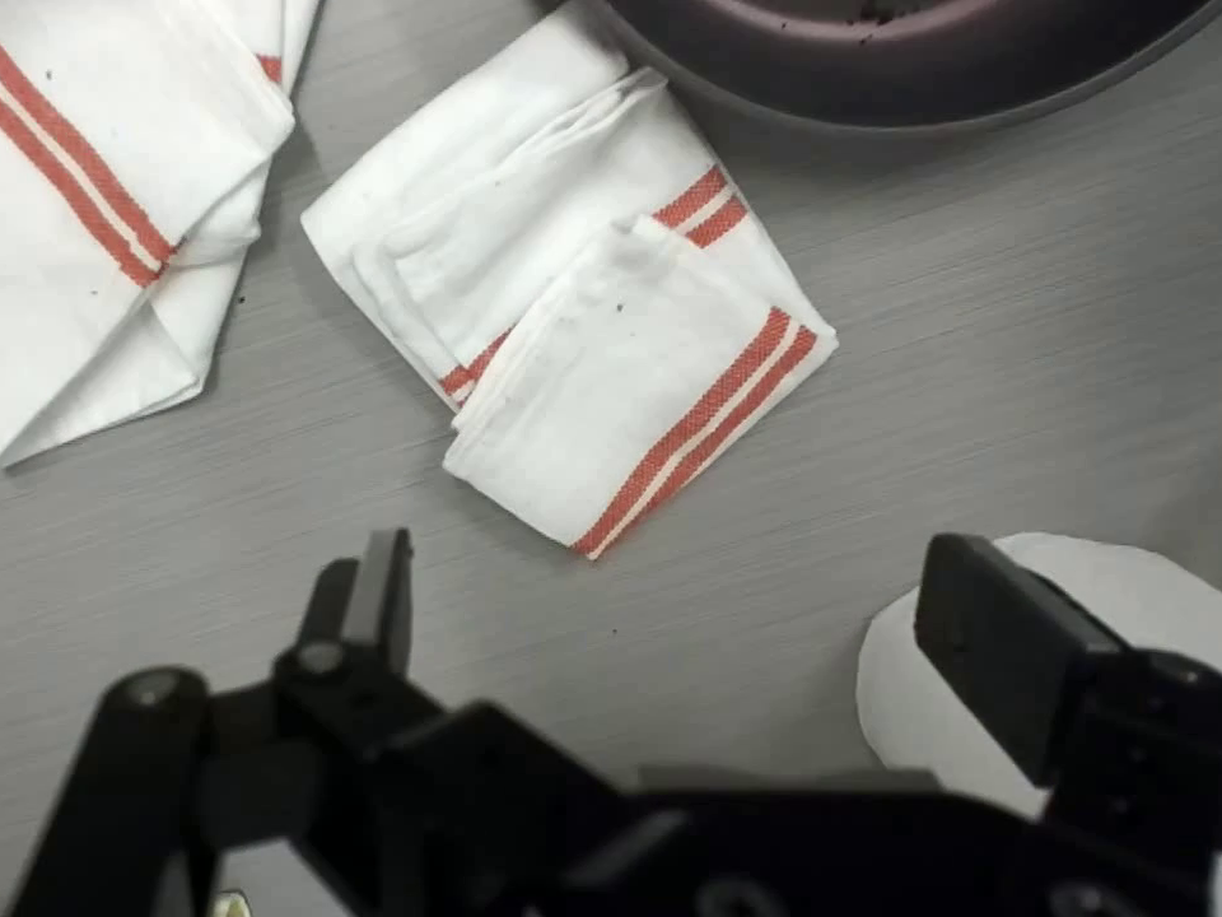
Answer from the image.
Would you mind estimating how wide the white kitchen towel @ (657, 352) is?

140 millimeters

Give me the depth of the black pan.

350 millimeters

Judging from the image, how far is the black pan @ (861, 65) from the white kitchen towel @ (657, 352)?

132 millimeters

